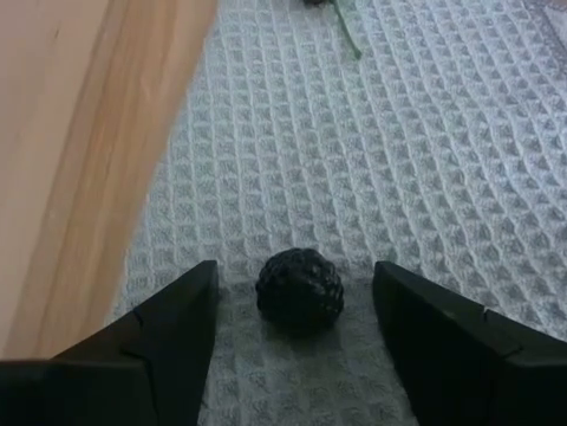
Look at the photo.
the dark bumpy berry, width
2.1 centimetres
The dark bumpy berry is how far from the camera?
9.2 centimetres
